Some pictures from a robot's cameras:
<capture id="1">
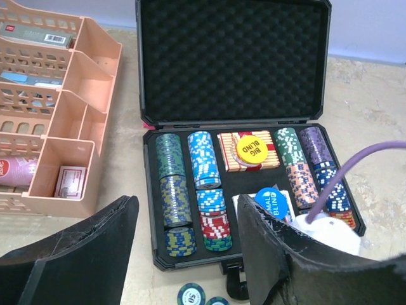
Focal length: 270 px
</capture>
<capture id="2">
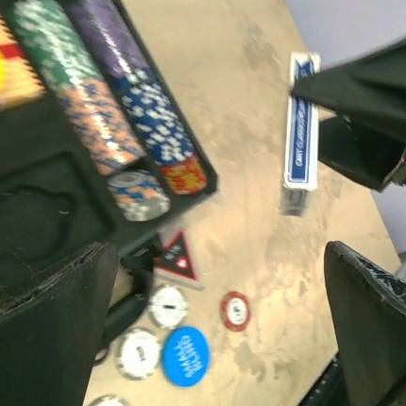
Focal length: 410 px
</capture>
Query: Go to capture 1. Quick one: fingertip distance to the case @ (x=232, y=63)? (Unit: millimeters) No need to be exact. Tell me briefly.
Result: Measured from the fingertips, the case @ (x=232, y=63) is 370 mm away.
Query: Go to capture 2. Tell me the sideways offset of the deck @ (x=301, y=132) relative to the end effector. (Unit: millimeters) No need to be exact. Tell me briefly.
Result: The side offset from the fingertips to the deck @ (x=301, y=132) works out to 44 mm right.
